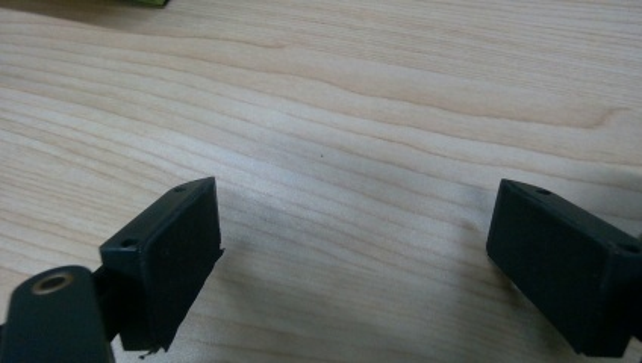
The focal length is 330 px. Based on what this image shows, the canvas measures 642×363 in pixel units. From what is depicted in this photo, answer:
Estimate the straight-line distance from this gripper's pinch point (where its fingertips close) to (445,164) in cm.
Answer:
3.8

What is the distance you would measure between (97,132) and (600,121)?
0.190m

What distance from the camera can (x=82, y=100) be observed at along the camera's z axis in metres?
0.138

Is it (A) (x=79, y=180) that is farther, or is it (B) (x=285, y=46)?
(B) (x=285, y=46)

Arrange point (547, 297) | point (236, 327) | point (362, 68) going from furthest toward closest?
point (362, 68) → point (236, 327) → point (547, 297)

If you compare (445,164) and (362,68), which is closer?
(445,164)

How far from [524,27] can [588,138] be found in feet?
0.198

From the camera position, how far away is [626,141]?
4.49 inches

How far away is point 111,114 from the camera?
5.24 inches

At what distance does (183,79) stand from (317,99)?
0.059 meters

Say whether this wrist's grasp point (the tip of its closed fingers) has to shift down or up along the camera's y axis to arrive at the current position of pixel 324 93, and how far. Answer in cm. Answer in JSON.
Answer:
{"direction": "up", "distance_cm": 4.4}

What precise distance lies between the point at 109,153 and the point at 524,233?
138 millimetres

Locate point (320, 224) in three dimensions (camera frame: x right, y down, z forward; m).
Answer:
(0.000, 0.014, 0.106)

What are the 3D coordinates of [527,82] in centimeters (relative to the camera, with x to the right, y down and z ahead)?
(8.2, -4.0, 12.9)

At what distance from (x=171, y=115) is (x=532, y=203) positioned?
0.412ft

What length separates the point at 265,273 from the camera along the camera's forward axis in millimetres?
99

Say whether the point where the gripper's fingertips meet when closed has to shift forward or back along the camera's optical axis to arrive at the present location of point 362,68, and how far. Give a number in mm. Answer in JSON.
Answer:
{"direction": "forward", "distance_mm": 25}

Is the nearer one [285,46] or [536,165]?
[536,165]

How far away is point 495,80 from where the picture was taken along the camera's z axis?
0.130 meters

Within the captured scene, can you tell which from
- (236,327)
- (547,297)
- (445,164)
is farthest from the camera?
(445,164)

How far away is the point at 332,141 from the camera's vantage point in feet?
0.396

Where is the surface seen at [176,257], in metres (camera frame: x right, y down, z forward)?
(-0.030, 0.016, 0.070)

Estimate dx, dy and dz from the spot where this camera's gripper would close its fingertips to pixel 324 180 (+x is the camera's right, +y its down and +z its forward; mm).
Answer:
(-7, -9, 1)

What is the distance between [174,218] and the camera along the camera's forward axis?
70 millimetres

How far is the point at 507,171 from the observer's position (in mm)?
111

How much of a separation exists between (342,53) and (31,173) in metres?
0.130

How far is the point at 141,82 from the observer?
141 millimetres
